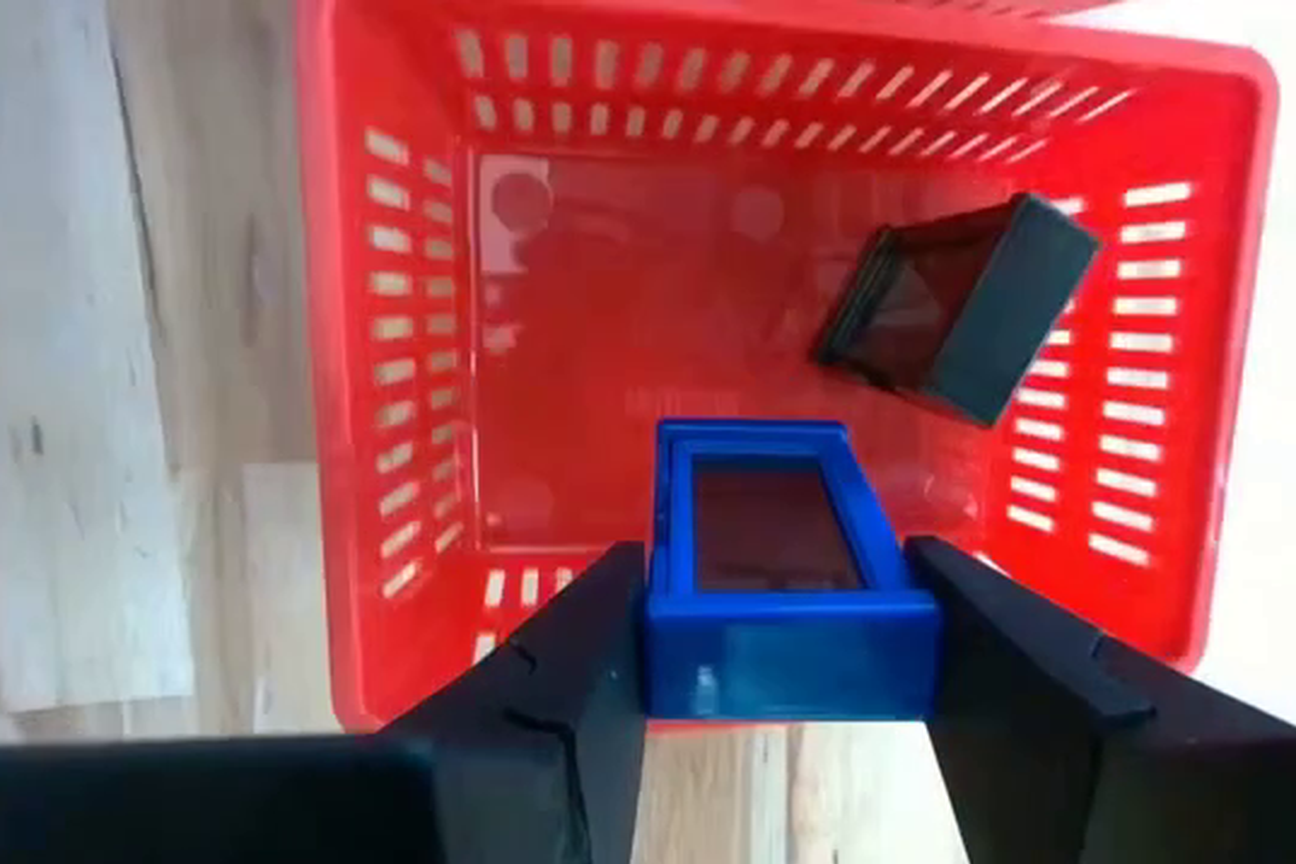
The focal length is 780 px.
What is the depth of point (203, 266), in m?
0.154
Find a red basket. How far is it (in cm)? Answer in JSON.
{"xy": [609, 172], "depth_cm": 16.3}
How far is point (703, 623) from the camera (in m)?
0.084
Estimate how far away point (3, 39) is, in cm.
14.1
